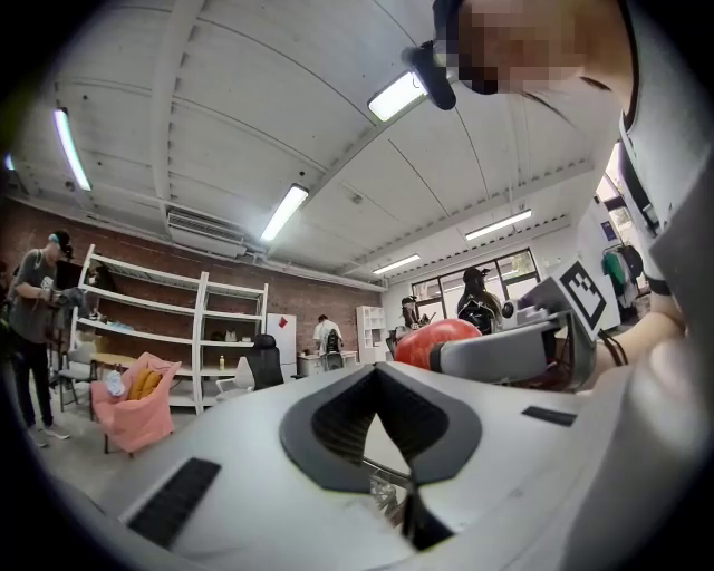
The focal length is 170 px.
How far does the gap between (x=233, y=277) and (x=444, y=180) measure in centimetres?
326.4

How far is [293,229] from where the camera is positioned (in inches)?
89.77

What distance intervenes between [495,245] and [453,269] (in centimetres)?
112.1

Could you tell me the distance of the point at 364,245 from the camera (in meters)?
2.96

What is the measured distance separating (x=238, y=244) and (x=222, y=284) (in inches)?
24.60

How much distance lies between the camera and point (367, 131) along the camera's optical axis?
3.578 feet

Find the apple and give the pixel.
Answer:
(436, 339)

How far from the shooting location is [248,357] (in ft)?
4.64

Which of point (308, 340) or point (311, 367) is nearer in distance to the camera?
point (311, 367)

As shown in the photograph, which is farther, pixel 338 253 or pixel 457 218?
pixel 338 253

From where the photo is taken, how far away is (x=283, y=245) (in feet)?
8.76

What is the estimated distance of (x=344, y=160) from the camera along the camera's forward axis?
1259mm

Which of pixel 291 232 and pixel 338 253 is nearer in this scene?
pixel 291 232

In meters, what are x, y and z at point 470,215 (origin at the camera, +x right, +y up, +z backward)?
(1.455, 0.950, -2.050)

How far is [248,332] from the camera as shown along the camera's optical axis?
2233 millimetres

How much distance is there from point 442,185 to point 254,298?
3.12m

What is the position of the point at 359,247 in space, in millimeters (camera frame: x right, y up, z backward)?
(-117, 660, -2993)

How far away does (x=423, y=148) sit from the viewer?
4.111 ft
